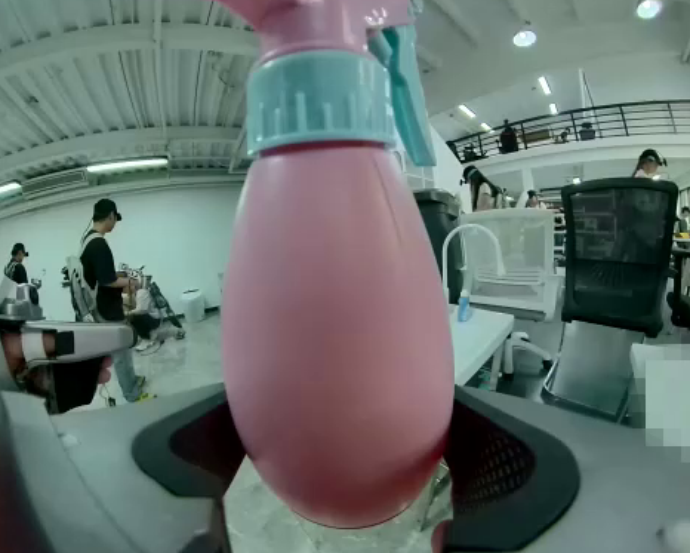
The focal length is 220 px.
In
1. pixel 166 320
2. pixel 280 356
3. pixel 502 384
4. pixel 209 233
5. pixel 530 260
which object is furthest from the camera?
pixel 209 233

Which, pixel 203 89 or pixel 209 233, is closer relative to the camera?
pixel 203 89

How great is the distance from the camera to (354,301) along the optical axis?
0.058m

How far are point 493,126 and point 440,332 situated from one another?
7.364 m

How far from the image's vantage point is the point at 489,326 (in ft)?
2.141

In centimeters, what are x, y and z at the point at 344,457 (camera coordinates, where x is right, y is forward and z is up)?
(0.0, 6.2, -6.0)

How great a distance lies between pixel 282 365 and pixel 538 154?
6785mm

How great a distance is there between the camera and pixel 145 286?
271.1 centimetres

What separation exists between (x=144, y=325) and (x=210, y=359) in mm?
1228

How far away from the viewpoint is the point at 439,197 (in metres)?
1.086

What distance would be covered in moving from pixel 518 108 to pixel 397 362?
7.247 m

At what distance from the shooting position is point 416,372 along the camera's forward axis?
0.064 metres

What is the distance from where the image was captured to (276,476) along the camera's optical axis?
0.239 ft

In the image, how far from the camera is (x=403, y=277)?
6.4 cm

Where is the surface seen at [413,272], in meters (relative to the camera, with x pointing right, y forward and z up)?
(0.021, 0.066, 0.001)

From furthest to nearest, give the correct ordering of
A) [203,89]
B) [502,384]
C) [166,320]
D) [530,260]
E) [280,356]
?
[166,320]
[203,89]
[502,384]
[530,260]
[280,356]

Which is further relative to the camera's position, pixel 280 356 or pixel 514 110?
pixel 514 110

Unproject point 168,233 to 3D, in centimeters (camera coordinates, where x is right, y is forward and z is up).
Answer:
(-321.3, 340.3, 78.3)

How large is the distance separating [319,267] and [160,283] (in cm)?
461.5

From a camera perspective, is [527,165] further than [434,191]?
Yes

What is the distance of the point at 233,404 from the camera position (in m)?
0.074

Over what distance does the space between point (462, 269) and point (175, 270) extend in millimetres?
4397

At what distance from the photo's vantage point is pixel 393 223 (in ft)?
0.210
